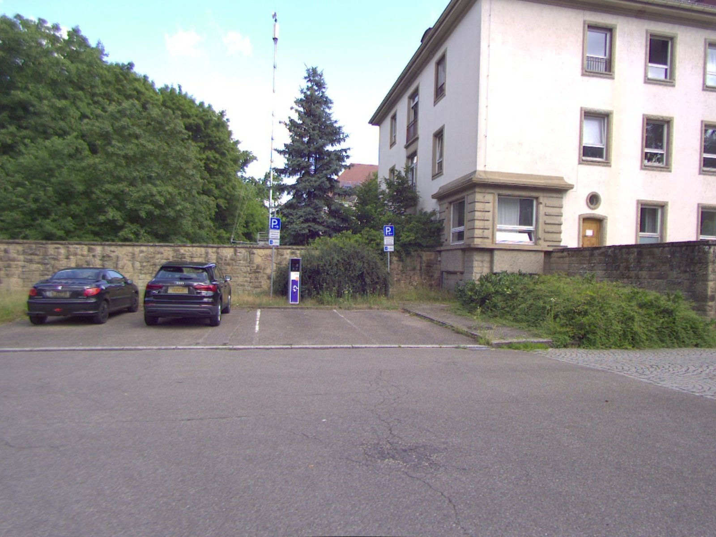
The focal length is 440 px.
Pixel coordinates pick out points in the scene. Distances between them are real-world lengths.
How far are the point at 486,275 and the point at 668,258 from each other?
5.29 metres

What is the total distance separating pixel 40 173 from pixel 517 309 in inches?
1061

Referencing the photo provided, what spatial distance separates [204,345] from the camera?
871 cm

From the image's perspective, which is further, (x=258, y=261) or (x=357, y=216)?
(x=357, y=216)

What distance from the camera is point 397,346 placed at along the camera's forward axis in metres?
8.88

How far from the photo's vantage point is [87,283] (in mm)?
10769

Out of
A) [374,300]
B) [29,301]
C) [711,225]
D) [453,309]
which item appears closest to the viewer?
[29,301]

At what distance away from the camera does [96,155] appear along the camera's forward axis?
26.3 metres

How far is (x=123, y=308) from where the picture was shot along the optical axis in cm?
1355

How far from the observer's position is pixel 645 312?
10550 mm

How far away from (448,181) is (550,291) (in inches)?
352

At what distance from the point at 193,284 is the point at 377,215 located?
11.7 metres

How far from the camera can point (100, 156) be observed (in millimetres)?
29575

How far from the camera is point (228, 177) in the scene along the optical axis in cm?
4869

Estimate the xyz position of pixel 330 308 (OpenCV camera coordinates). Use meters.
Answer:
(-0.94, 1.31, 14.89)

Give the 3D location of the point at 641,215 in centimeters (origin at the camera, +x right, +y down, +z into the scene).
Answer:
(1275, -229, 1980)

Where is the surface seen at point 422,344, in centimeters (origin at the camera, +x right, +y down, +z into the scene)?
(138, 156, 940)

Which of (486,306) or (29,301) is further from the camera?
(486,306)

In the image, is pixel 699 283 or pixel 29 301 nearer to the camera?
pixel 29 301

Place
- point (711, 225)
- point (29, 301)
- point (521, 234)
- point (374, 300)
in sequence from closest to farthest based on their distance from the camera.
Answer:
point (29, 301), point (374, 300), point (521, 234), point (711, 225)

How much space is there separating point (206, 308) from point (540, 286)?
9.03 meters

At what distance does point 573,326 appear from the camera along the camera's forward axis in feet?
33.4

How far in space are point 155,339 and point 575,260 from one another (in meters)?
14.2
